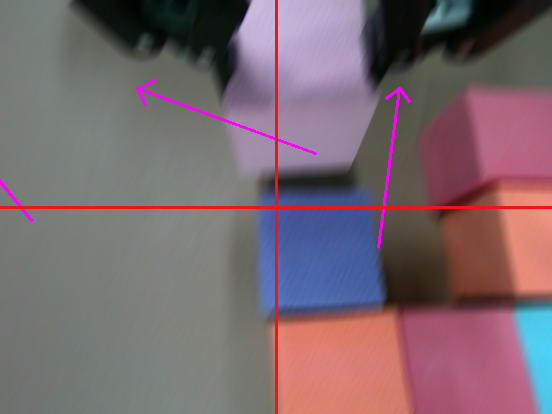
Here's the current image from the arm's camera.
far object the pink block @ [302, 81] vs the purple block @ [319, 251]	The purple block
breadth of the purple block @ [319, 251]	0.060 m
